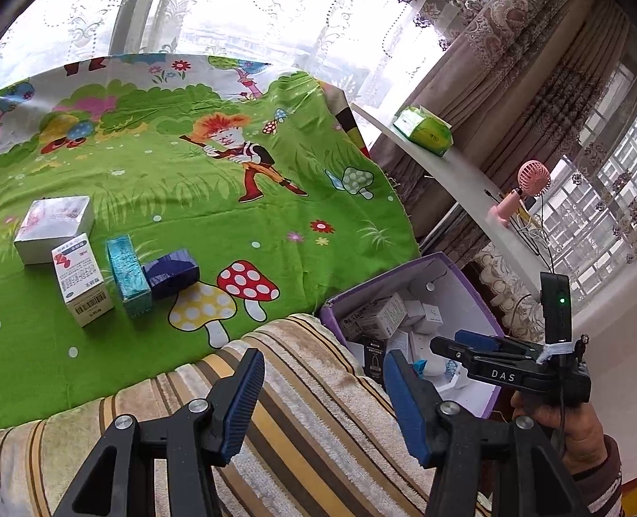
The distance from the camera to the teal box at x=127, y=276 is 0.184 m.
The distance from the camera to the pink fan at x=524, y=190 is 0.488 m.
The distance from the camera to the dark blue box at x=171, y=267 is 0.216 m.
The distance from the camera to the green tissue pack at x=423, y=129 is 0.574 m.
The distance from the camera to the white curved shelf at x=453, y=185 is 0.511 m.
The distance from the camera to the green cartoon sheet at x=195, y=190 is 0.327 m.
